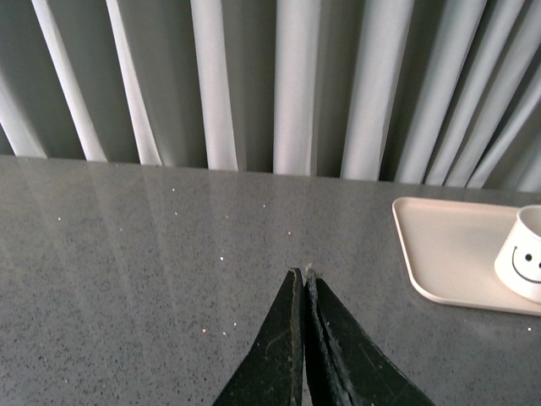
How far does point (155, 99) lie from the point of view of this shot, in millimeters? 584
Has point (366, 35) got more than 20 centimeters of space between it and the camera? Yes.
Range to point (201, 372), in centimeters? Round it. 32
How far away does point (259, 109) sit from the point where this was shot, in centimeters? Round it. 61
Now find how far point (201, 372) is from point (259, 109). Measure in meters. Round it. 0.45
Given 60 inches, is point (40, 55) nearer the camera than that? Yes.
